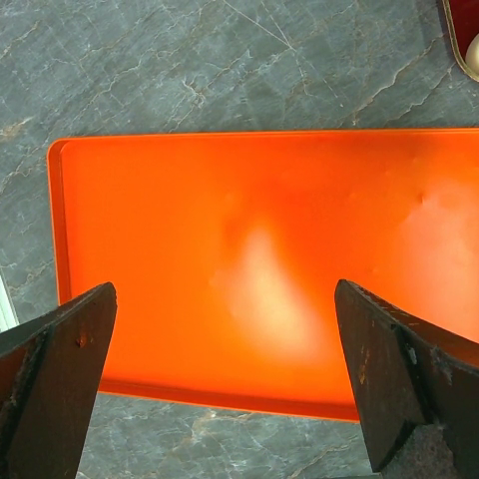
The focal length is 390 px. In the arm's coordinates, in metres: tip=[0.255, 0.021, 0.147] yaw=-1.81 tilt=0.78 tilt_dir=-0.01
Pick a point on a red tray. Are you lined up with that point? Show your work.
Red tray: at (225, 237)
Where the gripper would land if lowered vertically: (269, 243)
Gap right in the image ≈ -0.033 m
Gap up in the image ≈ 0.004 m
Image right, in the arm's axes = (cos(yaw), sin(yaw)) = (cos(-1.81), sin(-1.81)) = (-0.237, -0.972)
Image up, in the arm's axes = (-sin(yaw), cos(yaw)) = (0.972, -0.237)
Move = gap right · image right + gap up · image up = -0.033 · (-0.237, -0.972) + 0.004 · (0.972, -0.237) = (0.012, 0.031) m
New position = tip + move = (0.255, 0.021) + (0.012, 0.031) = (0.267, 0.052) m
Distance to move = √(0.012² + 0.031²) = 0.033 m
Lined up (within 0.02 m)? 0.033 ≥ 0.02, so no
